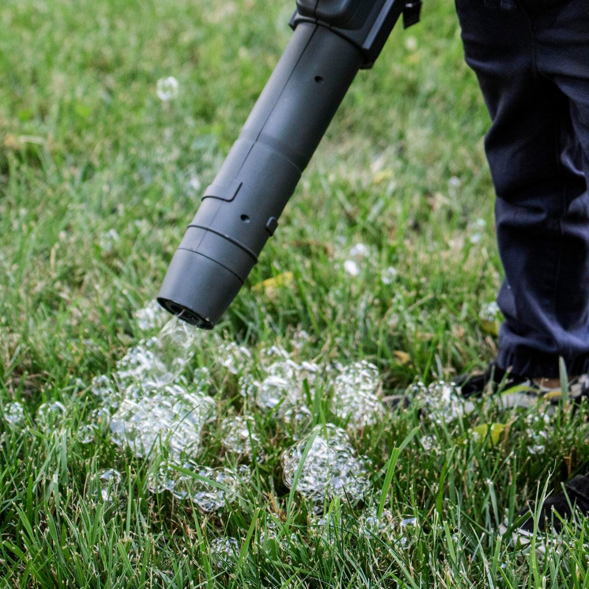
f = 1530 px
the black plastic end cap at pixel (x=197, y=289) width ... 5.4cm
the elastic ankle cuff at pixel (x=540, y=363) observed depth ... 140.2cm
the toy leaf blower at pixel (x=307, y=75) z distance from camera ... 119.5cm
